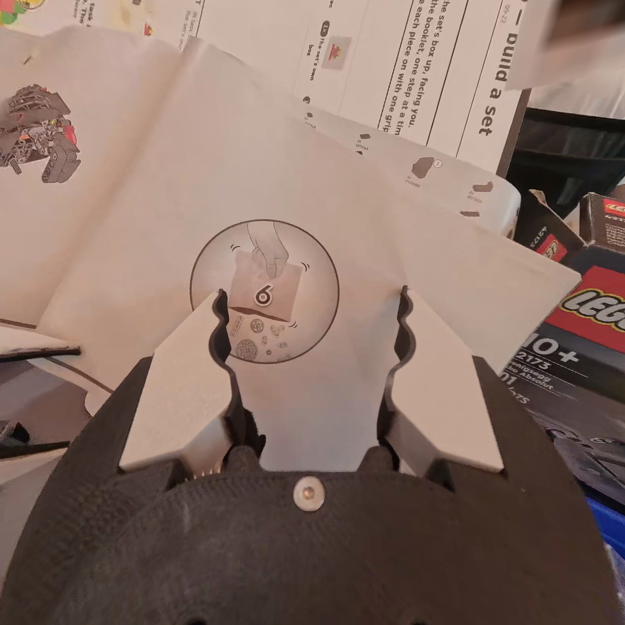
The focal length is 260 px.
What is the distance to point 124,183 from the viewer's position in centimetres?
14.7

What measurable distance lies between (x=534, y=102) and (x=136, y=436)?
0.976 meters

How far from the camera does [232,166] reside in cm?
15.0

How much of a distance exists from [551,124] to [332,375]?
31.66 inches

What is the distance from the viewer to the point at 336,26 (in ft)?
0.511

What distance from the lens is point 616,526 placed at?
18.2cm

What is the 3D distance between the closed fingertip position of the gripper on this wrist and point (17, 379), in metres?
0.435

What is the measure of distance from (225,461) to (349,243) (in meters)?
0.117

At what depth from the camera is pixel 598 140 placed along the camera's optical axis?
0.551 m

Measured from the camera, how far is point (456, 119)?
14.5 centimetres

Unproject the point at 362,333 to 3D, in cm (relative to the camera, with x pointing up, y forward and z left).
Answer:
(-1.2, 14.4, -2.7)

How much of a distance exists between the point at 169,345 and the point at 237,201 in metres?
0.096

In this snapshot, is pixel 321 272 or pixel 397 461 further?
pixel 321 272

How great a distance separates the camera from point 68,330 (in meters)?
0.133

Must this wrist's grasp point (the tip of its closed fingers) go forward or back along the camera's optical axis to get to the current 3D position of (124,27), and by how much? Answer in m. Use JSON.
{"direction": "forward", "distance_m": 0.030}

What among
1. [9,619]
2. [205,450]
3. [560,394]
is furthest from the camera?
[560,394]

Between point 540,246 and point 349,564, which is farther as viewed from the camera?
point 540,246

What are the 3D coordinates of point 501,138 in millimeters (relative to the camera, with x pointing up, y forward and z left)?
(95, 144, -103)

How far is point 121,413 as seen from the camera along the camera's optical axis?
68mm

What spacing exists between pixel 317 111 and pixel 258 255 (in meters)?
0.092

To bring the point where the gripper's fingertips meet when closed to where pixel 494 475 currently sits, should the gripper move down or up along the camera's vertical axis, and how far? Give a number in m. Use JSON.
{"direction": "down", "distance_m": 0.050}

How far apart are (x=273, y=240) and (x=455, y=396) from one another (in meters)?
0.118

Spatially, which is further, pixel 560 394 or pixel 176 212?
pixel 560 394

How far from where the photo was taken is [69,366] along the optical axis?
132mm

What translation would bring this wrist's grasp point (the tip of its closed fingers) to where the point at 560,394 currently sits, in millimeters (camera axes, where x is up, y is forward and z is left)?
(-69, 21, -163)

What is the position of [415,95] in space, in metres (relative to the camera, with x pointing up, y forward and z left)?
(0.123, 0.148, -0.058)

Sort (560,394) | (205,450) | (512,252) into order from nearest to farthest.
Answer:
(205,450) → (512,252) → (560,394)
